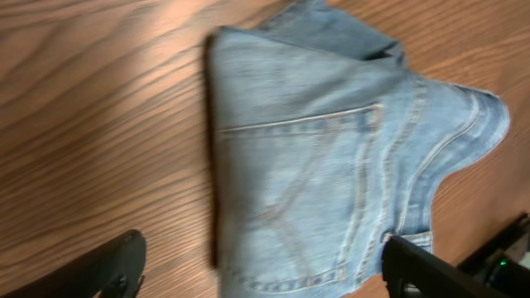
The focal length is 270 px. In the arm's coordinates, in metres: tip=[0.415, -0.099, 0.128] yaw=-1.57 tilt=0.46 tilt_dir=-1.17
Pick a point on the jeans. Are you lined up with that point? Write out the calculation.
Jeans: at (304, 145)
Going straight down, the gripper lands at: (194, 147)
Error right in the picture ≈ 0.066 m
Error up in the picture ≈ 0.010 m
Picture right, in the arm's axes = (cos(yaw), sin(yaw)) = (cos(-1.57), sin(-1.57)) = (0.001, -1.000)
Picture up, in the arm's axes = (-sin(yaw), cos(yaw)) = (1.000, 0.001)
Move = error right · picture right + error up · picture up = 0.066 · (0.001, -1.000) + 0.010 · (1.000, 0.001) = (0.010, -0.066) m
Target = tip + move = (0.415, -0.099) + (0.010, -0.066) = (0.425, -0.165) m
Length of the move = √(0.010² + (-0.066)²) = 0.067 m
Lined up (within 0.02 m)? 0.067 ≥ 0.02, so no
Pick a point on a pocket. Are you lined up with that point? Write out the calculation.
Pocket: at (295, 161)
Going straight down, the gripper lands at: (194, 147)
Error right in the picture ≈ 0.059 m
Error up in the picture ≈ -0.002 m
Picture right, in the arm's axes = (cos(yaw), sin(yaw)) = (cos(-1.57), sin(-1.57)) = (0.001, -1.000)
Picture up, in the arm's axes = (-sin(yaw), cos(yaw)) = (1.000, 0.001)
Move = error right · picture right + error up · picture up = 0.059 · (0.001, -1.000) + (-0.002) · (1.000, 0.001) = (-0.002, -0.059) m
Target = tip + move = (0.415, -0.099) + (-0.002, -0.059) = (0.413, -0.158) m
Length of the move = √((-0.002)² + (-0.059)²) = 0.059 m
Lined up (within 0.02 m)? 0.059 ≥ 0.02, so no
